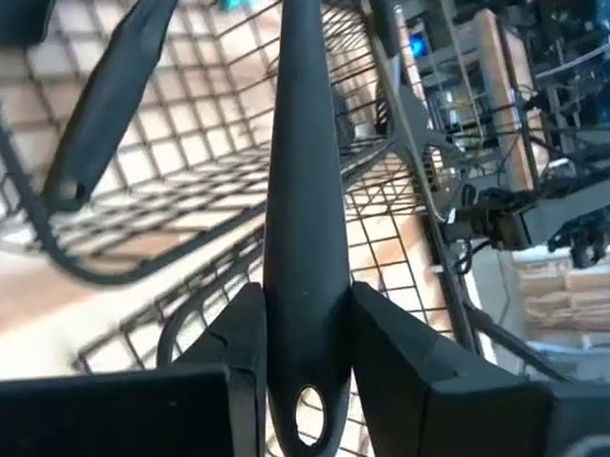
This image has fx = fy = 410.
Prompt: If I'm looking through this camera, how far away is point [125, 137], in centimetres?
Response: about 26.8 centimetres

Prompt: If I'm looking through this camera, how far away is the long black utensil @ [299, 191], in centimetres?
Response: about 10.4 centimetres

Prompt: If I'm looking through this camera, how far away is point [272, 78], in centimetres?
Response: about 40.8 centimetres

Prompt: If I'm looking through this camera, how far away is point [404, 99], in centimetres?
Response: about 48.9 centimetres

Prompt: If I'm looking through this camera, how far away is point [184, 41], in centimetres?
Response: about 32.3 centimetres

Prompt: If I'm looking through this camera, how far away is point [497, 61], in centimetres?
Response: about 164.3 centimetres

